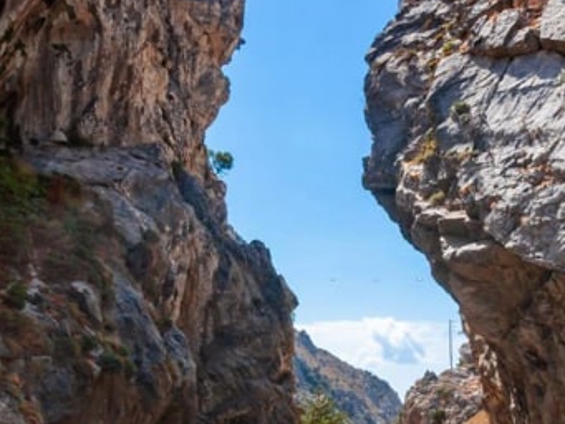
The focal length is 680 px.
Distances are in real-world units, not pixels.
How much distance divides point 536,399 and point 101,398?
14.1 metres

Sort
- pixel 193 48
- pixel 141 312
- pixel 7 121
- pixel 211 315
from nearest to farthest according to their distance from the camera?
pixel 141 312 < pixel 7 121 < pixel 211 315 < pixel 193 48

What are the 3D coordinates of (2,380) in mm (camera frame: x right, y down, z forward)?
(-6302, 3824, 15565)

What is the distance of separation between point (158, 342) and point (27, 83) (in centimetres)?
1403

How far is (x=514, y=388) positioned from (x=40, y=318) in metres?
16.9

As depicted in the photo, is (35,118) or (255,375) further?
(255,375)

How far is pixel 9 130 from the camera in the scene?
93.8ft

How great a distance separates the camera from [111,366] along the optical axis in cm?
1945

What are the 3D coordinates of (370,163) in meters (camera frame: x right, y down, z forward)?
(3.90, -2.12, 29.76)

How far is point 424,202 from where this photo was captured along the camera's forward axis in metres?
24.4

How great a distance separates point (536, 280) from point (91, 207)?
16.1 meters

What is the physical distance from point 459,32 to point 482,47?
9.31 ft

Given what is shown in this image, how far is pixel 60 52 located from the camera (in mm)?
31279

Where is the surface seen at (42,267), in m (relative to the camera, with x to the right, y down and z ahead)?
(-7.19, 1.70, 20.82)

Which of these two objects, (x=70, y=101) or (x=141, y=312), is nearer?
(x=141, y=312)

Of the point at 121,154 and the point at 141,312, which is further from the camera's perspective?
the point at 121,154

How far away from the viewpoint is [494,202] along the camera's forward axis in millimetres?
20352

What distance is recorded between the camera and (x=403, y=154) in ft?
88.8

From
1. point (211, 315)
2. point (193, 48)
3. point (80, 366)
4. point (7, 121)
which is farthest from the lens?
point (193, 48)

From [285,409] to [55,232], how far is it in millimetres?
22094

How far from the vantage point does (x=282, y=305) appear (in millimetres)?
44311

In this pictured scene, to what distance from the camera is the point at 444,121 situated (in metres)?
24.5

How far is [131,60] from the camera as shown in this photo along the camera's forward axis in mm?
35363
